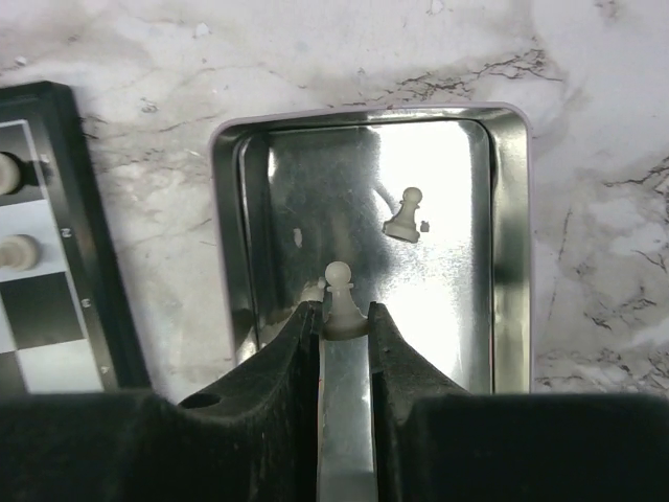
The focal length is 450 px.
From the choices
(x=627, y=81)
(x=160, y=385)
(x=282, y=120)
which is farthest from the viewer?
(x=160, y=385)

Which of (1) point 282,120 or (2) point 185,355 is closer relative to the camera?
(1) point 282,120

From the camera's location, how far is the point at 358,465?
228 mm

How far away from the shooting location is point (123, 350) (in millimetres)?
214

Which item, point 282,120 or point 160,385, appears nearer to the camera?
point 282,120

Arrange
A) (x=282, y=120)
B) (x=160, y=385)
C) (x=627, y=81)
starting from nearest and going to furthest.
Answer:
(x=282, y=120), (x=627, y=81), (x=160, y=385)

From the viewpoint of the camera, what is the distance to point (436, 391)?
0.247 ft

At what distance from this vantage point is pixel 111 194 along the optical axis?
214mm

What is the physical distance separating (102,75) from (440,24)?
151 millimetres

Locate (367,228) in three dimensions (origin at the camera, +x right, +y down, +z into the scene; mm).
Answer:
(16, -10, 211)

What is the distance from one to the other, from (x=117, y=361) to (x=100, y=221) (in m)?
0.064

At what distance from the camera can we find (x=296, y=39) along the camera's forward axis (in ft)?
0.657

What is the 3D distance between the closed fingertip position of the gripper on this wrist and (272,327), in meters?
0.080

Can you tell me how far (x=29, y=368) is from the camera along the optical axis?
21.2 centimetres

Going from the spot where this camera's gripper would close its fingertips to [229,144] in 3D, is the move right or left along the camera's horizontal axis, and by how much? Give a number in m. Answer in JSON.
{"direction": "left", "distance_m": 0.045}

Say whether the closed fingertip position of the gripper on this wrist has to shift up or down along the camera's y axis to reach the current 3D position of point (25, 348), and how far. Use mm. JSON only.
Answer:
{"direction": "down", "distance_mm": 24}

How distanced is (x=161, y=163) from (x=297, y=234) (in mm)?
69

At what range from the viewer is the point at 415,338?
0.219 m

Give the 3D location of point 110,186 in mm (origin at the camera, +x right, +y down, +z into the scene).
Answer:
(-102, -29, 214)

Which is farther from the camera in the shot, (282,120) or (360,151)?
(360,151)

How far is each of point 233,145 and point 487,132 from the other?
0.112 m

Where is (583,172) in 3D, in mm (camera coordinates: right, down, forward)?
(117, -37, 205)

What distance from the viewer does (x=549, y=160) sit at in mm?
205

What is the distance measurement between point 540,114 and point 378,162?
0.254 feet

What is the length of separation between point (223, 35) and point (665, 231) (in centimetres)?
22.5

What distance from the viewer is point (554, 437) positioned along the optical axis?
0.031 m

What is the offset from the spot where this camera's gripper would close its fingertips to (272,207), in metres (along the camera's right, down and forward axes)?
(-0.033, -0.040, 0.062)
